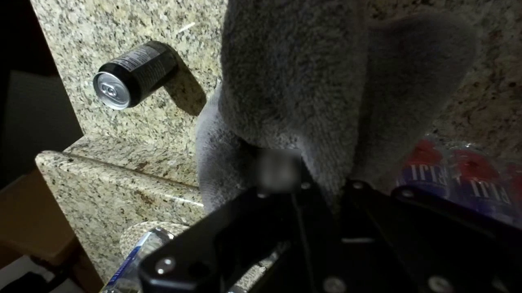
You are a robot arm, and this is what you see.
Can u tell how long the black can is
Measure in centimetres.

13

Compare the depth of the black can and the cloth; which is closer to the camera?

cloth

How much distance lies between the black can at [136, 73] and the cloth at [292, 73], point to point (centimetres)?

31

